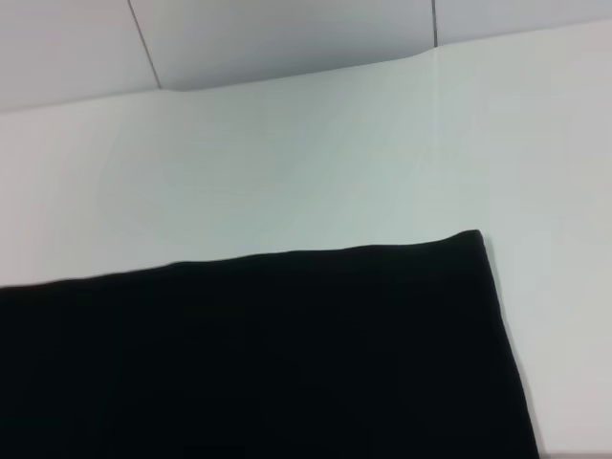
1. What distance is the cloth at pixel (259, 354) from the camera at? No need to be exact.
approximately 374 millimetres
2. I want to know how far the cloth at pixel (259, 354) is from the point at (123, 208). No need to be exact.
approximately 283 millimetres
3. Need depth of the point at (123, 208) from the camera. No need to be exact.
approximately 587 millimetres
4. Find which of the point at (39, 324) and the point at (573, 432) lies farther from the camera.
the point at (39, 324)
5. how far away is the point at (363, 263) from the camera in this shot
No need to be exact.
approximately 433 millimetres
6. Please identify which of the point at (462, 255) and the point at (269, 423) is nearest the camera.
the point at (269, 423)
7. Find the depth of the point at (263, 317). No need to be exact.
approximately 404 millimetres
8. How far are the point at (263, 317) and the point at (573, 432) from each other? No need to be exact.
approximately 202 millimetres
